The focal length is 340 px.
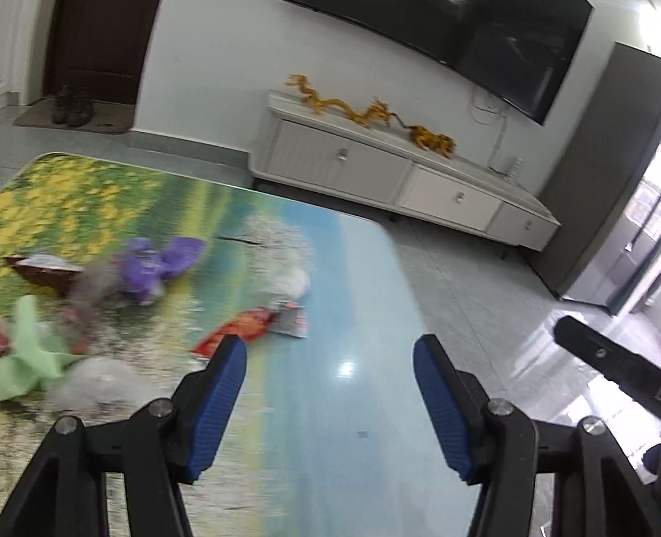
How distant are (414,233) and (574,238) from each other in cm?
107.7

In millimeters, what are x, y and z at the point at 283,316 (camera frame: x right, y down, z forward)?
(-44, 45, 319)

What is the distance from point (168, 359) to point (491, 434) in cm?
25.3

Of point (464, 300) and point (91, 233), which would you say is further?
point (464, 300)

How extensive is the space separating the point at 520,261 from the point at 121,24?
9.790 feet

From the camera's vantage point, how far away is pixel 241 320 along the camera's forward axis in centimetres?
28.4

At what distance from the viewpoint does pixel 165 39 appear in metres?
1.107

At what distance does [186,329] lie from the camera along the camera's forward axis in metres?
0.282

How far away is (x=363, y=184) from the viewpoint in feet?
4.679

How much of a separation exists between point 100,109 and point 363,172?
1.653 meters

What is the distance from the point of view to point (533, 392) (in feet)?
3.592

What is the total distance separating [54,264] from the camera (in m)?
0.227

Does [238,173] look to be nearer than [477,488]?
No

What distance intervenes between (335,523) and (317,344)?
0.173 meters

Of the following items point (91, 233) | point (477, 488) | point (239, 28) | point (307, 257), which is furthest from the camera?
point (239, 28)

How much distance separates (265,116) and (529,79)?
4.584 ft

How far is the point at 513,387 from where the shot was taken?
108.6 cm

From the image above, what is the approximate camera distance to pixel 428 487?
9.47 inches

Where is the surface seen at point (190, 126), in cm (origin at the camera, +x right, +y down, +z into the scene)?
(-65.4, -65.4, 140.0)

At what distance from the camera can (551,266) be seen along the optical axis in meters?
1.875

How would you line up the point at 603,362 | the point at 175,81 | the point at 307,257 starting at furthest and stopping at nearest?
the point at 175,81
the point at 307,257
the point at 603,362

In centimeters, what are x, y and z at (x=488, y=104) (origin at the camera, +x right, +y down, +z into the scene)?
(85.7, -87.2, 154.9)

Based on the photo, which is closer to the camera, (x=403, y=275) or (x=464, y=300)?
(x=403, y=275)
